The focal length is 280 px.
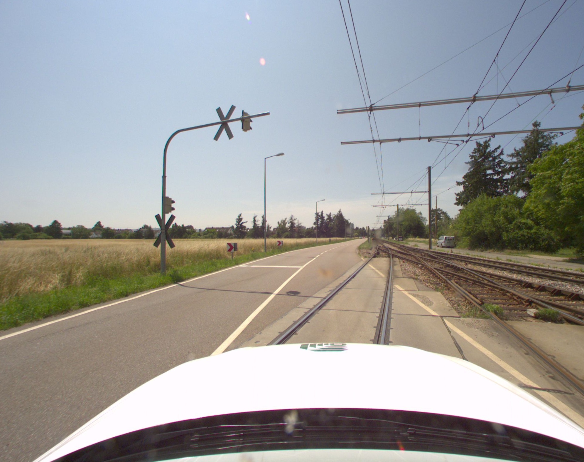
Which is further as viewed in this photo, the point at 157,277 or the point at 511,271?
the point at 511,271

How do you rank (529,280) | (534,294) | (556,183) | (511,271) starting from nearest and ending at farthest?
(534,294) < (529,280) < (511,271) < (556,183)

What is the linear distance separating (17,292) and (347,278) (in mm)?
9132

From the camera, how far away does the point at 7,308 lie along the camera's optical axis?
21.3 feet

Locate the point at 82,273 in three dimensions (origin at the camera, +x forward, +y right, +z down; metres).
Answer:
(9.41, -6.36, 1.30)

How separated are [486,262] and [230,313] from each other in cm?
1728

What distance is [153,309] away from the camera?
6543mm

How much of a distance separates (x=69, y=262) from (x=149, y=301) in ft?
11.5

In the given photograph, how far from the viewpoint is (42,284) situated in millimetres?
8424

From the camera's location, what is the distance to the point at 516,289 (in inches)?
328

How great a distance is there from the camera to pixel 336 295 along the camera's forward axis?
24.8 feet

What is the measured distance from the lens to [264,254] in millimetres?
22957

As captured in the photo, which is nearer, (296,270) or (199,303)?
(199,303)

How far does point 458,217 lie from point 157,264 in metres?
37.0

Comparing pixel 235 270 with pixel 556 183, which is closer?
pixel 235 270

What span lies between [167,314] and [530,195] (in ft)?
92.0

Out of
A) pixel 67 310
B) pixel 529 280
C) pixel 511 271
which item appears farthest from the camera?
pixel 511 271

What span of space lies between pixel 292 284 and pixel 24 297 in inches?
259

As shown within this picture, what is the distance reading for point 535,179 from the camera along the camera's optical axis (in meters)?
18.5

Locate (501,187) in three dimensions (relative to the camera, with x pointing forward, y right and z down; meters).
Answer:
(54.10, 42.77, -8.65)

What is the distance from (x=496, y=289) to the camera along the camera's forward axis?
8363mm

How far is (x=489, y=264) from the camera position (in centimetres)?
1484

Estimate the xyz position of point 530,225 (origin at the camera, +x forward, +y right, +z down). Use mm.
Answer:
(26751, 24363, -541)
